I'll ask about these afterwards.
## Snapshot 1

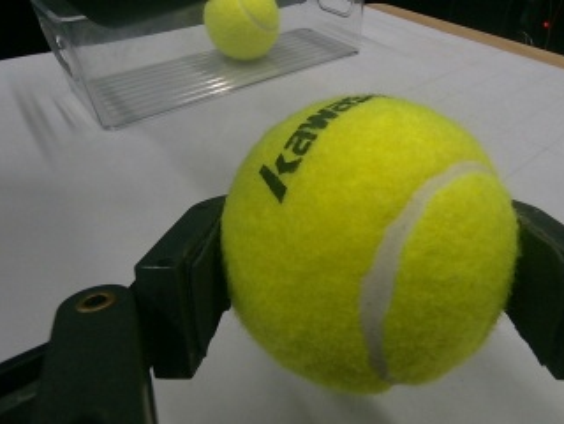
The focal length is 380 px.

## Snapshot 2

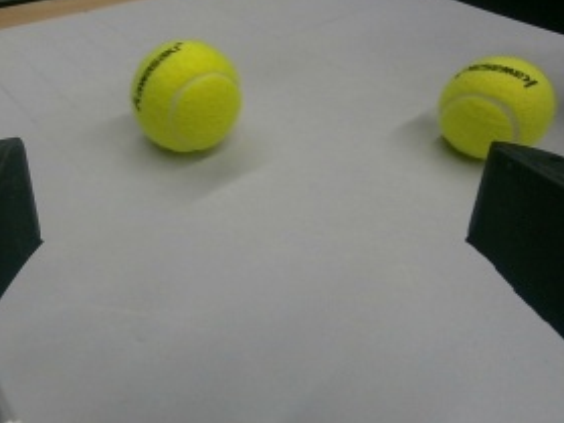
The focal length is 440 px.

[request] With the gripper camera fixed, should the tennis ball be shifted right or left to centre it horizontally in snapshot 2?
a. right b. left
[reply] a
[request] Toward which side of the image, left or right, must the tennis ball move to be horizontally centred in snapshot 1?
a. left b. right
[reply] a
